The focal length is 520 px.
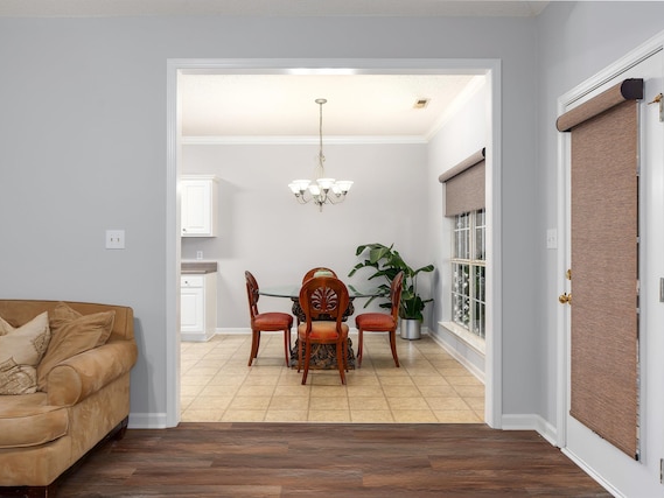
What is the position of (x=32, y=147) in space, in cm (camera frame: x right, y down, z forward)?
(-187, -63, 321)

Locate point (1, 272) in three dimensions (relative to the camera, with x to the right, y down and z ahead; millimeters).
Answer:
(-2066, 146, 3216)

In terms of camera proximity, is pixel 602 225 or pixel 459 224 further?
pixel 459 224

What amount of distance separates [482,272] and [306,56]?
8.96 ft

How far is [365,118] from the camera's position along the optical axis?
578cm

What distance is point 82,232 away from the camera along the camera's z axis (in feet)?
10.6

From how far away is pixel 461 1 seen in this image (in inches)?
121

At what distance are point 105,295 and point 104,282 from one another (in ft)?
0.26

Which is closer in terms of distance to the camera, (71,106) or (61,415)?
(61,415)

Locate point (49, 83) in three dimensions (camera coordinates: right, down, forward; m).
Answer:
(-1.76, -1.03, 3.21)

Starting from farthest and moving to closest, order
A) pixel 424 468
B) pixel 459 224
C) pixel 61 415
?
pixel 459 224 → pixel 424 468 → pixel 61 415

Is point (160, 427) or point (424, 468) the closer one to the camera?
point (424, 468)

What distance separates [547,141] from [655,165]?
1024 mm

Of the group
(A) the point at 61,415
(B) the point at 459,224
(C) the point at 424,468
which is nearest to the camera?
(A) the point at 61,415

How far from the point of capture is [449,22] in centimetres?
324

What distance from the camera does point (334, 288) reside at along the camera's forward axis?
13.5 ft

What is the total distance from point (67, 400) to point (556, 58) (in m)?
3.10

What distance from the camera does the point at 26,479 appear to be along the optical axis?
2177mm

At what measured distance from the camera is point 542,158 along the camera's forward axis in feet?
10.3

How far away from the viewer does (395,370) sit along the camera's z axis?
15.8 feet

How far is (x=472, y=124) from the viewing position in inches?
187

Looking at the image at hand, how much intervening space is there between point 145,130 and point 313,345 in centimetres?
247

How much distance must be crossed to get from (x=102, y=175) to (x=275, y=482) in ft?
6.88
